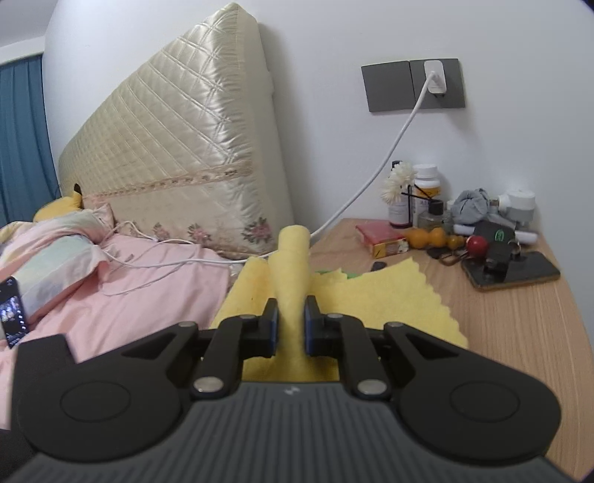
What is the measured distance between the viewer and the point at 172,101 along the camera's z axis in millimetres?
477

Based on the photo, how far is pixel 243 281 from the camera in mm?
151

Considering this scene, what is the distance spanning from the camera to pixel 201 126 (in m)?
0.466

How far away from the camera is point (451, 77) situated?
0.324 metres

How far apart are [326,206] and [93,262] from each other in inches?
19.64

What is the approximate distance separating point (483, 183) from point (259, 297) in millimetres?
425

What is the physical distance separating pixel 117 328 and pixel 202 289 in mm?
154

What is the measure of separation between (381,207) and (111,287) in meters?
0.539

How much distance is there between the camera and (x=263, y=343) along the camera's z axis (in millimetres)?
90

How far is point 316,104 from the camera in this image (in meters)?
0.475

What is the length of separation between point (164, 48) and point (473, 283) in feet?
2.337

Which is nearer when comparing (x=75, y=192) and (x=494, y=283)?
(x=494, y=283)

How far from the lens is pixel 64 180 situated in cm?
124.1

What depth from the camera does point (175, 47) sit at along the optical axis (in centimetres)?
44.2

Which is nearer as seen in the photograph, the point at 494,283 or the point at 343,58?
the point at 494,283

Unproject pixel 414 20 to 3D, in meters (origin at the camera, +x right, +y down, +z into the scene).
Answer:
(0.204, -0.355, 0.309)

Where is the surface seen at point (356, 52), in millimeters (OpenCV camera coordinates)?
(117, -323, 389)

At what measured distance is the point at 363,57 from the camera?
388 millimetres

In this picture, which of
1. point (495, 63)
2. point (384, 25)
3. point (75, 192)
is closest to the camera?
point (495, 63)

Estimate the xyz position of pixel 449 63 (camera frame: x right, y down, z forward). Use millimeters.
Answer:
(252, -276, 314)

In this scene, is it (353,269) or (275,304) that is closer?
(275,304)

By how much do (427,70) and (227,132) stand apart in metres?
0.345

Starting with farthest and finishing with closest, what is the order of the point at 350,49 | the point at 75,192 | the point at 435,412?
the point at 75,192, the point at 350,49, the point at 435,412
